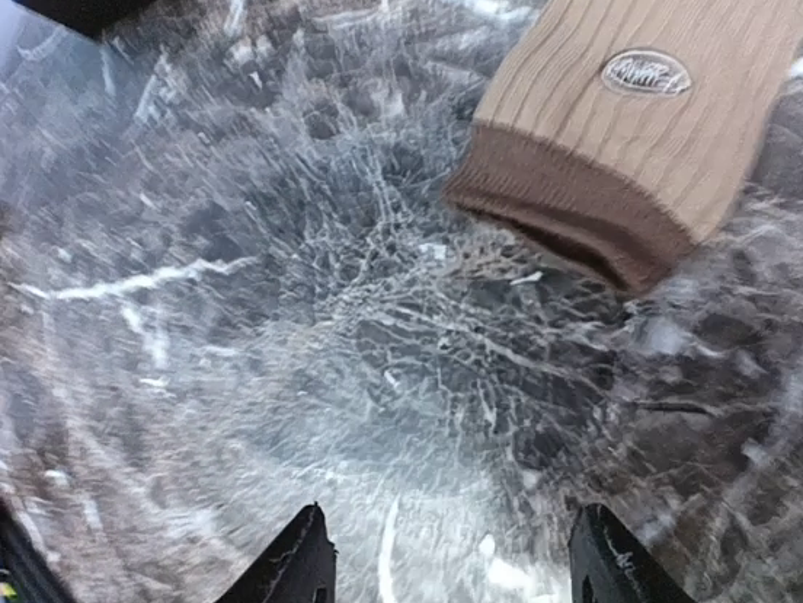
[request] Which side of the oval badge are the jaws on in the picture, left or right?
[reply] left
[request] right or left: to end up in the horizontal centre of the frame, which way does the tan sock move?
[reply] left
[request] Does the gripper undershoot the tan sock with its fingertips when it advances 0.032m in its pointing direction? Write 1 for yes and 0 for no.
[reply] 1
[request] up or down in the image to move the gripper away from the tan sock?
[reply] down
